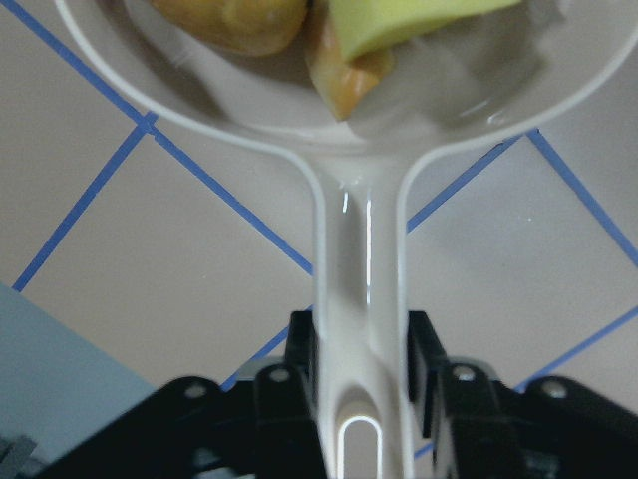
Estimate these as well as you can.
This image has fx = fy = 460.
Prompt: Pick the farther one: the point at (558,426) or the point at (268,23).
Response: the point at (268,23)

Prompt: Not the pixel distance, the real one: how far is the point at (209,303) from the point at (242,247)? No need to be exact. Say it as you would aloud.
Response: seven centimetres

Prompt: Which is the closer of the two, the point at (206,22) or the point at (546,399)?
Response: the point at (546,399)

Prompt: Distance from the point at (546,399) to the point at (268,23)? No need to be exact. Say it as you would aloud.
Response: sixteen centimetres

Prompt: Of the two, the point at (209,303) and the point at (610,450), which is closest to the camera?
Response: the point at (610,450)

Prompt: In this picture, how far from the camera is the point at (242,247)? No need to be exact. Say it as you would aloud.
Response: forty-four centimetres

